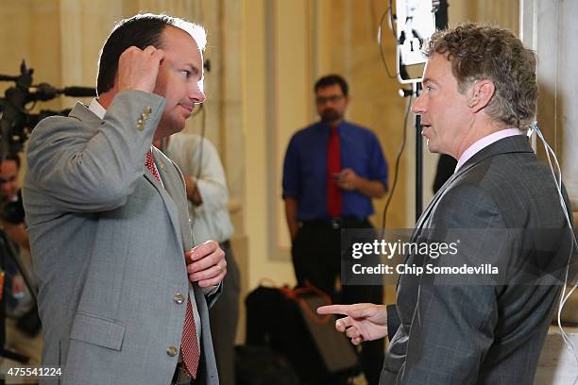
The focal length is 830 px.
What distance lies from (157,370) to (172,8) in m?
2.73

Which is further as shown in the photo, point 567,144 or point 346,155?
point 346,155

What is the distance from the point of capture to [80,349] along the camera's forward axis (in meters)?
1.74

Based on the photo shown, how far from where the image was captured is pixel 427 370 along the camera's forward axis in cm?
163

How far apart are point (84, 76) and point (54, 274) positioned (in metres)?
2.78

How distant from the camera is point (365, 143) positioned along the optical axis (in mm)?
5566

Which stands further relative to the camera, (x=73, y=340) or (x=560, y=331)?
(x=560, y=331)

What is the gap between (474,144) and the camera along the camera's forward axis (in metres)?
1.77

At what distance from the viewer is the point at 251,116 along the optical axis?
23.9 feet

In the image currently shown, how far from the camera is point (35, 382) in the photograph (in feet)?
14.2

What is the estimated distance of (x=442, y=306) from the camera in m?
1.62

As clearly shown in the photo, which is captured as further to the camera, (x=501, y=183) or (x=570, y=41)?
(x=570, y=41)

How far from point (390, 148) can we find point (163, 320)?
17.4 ft

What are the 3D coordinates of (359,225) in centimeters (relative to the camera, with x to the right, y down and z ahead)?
(45, 21, 529)

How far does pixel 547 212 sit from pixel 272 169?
5.66 meters

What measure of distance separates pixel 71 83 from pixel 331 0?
3.39m

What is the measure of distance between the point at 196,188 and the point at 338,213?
4.82ft

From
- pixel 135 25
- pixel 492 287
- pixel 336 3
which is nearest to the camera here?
pixel 492 287

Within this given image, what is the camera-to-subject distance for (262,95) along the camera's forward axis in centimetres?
730

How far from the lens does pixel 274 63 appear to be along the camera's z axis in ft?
23.7

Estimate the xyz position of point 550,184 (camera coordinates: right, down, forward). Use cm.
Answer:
(55, -2, 173)

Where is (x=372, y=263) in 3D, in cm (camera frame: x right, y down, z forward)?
(20, 17, 199)

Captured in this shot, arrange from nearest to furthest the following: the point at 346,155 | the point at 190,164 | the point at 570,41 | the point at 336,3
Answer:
the point at 570,41 < the point at 190,164 < the point at 346,155 < the point at 336,3
